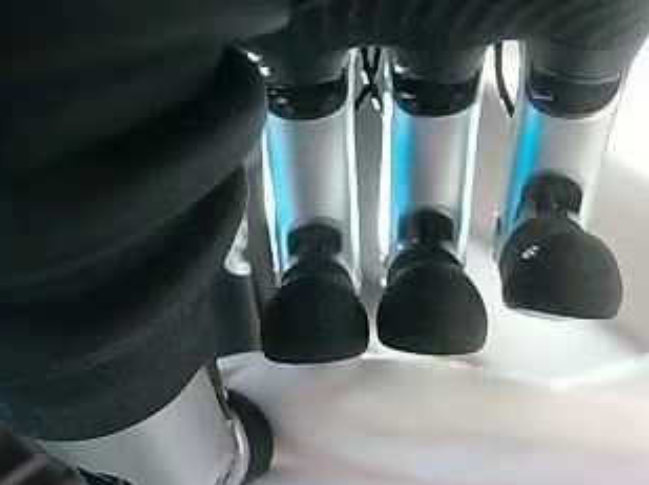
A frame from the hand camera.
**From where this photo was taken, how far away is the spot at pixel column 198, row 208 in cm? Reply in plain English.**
7.1 centimeters, roughly.

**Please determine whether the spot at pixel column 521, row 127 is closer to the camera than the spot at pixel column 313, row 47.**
No

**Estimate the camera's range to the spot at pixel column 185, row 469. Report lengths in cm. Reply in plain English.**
Estimated at 10.2 centimeters.

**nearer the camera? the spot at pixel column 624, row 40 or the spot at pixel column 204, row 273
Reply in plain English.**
The spot at pixel column 204, row 273.

